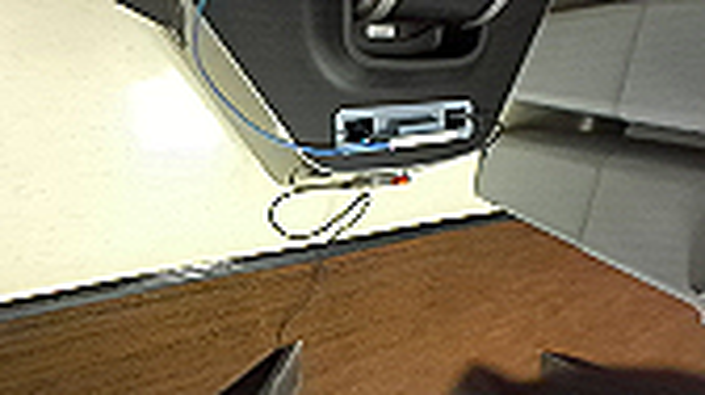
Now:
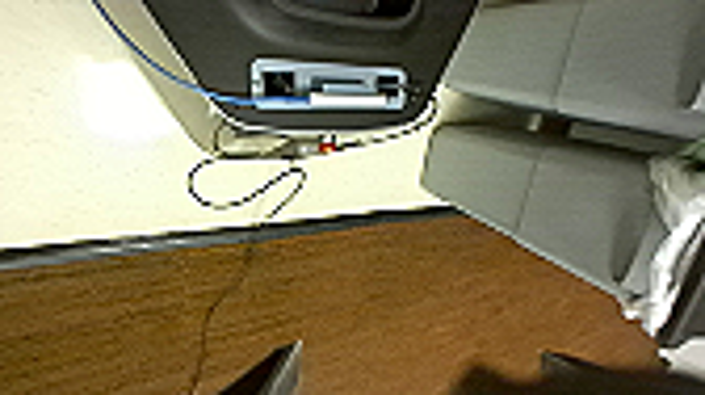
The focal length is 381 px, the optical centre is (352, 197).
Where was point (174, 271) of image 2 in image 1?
[250, 291]
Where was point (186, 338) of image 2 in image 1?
[262, 351]
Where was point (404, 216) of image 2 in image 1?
[460, 224]
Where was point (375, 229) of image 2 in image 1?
[431, 238]
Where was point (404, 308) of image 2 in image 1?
[462, 314]
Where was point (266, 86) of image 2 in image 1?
[349, 134]
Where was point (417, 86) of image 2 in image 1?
[483, 115]
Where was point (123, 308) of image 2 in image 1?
[208, 327]
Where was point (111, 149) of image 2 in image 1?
[192, 184]
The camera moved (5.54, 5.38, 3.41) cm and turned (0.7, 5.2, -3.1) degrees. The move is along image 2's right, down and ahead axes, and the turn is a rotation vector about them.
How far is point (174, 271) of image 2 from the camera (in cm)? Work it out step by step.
Same point in image 1: (250, 291)
Lens distortion: small
Without the rotation = (250, 291) rotated by (-0.7, -5.2, 3.1) degrees = (206, 292)
Disparity in x = 206 - 174 = 32 px
Pixels from centre = 206 - 352 = -146 px
Depth = (focal length × move right - pixels from centre × move ahead) / disparity = (381 × 5.54 - (-146) × 3.41) / 32 = (2110.74 - (-497.86)) / 32 = 2608.6 / 32 = 81.5 cm
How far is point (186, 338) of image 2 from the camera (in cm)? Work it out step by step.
Same point in image 1: (262, 351)
Lens distortion: small
Without the rotation = (262, 351) rotated by (-0.7, -5.2, 3.1) degrees = (215, 355)
Disparity in x = 215 - 186 = 29 px
Pixels from centre = 215 - 352 = -137 px
Depth = (focal length × move right - pixels from centre × move ahead) / disparity = (381 × 5.54 - (-137) × 3.41) / 29 = (2110.74 - (-467.17)) / 29 = 2577.91 / 29 = 88.9 cm
